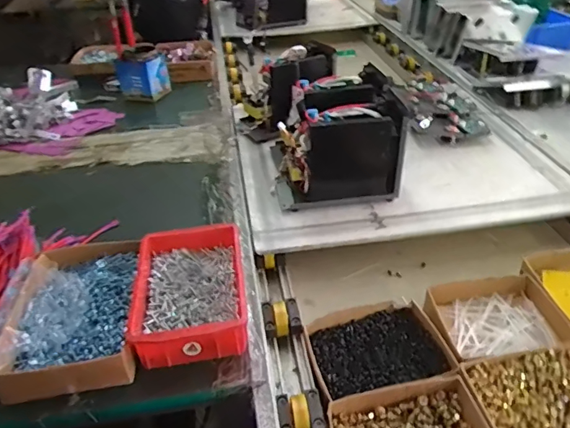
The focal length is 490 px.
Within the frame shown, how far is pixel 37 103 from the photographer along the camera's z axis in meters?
1.20

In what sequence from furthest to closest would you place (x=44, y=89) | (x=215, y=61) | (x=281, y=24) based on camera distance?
(x=281, y=24), (x=215, y=61), (x=44, y=89)

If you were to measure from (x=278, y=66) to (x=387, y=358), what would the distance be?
0.64 metres

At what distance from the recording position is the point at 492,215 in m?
0.79

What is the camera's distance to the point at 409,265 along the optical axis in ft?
2.71

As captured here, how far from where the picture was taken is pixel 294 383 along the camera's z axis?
62.1 cm

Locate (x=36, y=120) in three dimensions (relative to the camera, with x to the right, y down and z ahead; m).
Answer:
(-0.574, -0.218, 1.163)

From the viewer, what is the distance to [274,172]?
93.9cm

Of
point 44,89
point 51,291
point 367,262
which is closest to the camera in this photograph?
point 51,291

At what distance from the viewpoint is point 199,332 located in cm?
55.2

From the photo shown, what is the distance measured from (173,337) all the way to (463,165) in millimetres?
653

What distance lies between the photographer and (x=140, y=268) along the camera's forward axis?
26.72 inches

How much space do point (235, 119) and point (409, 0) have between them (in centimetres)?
83.9

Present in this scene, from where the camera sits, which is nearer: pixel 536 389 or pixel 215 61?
pixel 536 389

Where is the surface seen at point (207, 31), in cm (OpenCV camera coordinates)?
(-25.8, -61.5, 165.9)

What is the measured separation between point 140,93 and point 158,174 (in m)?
0.40

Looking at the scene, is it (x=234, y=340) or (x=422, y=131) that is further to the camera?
(x=422, y=131)

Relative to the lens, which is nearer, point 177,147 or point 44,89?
point 177,147

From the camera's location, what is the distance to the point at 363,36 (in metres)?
1.83

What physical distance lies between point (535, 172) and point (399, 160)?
0.28 metres

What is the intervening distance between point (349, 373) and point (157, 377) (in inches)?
9.33

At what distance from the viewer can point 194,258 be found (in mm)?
698

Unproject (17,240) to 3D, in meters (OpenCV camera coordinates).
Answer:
(-0.396, 0.039, 0.745)
